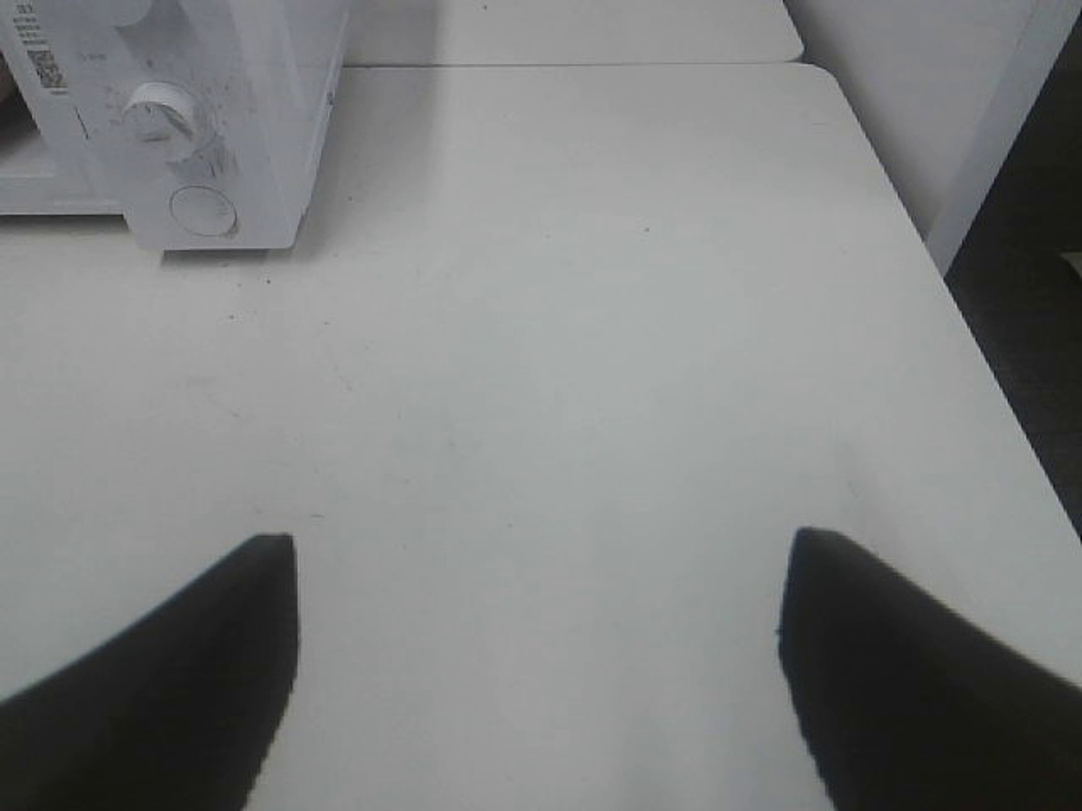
1. Is the white round push button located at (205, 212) slimmer than 0.074 m? Reply YES or NO.
YES
2. left or right: which way should the white round push button move to be centred horizontally in the shot?
Right
